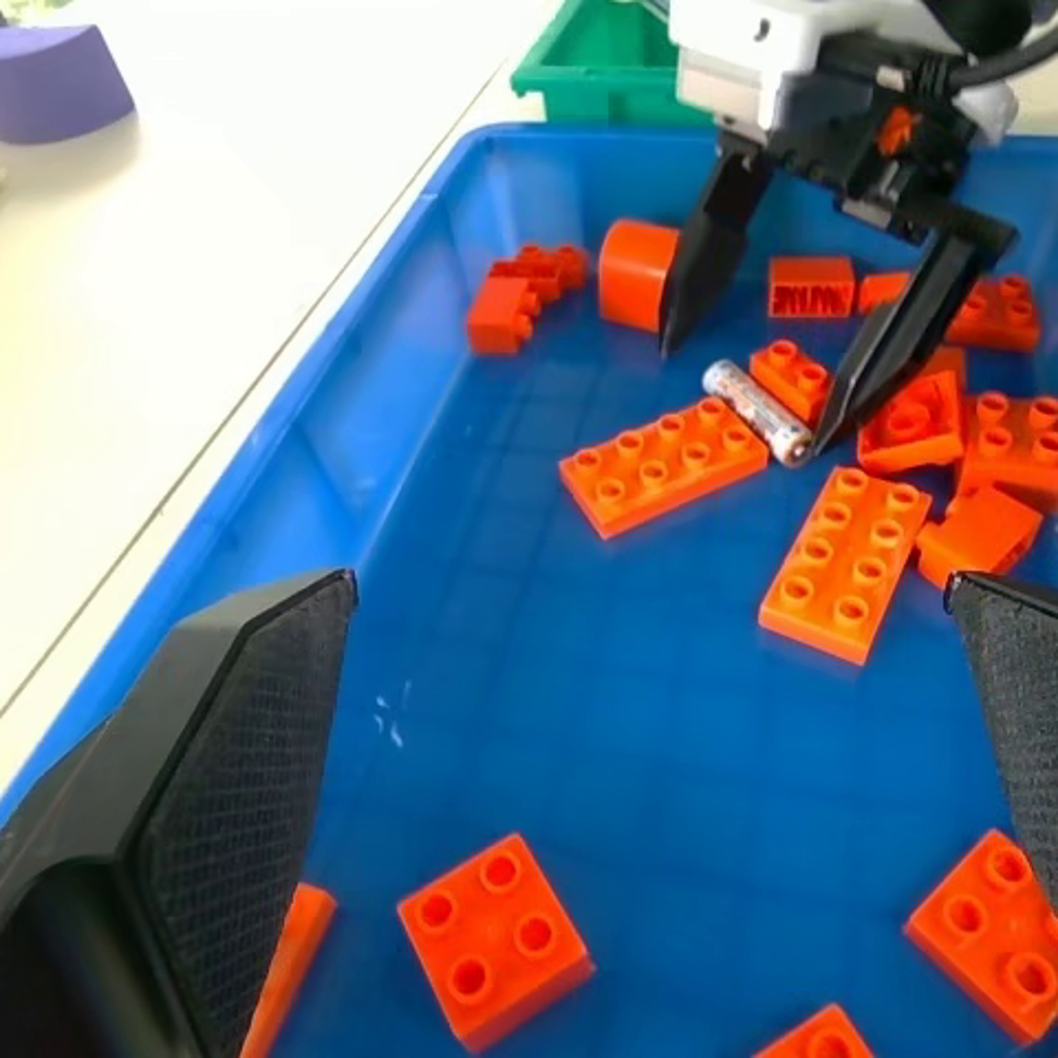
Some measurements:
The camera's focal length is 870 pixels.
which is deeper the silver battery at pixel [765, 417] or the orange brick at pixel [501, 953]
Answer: the silver battery
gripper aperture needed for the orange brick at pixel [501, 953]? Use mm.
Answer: 29 millimeters
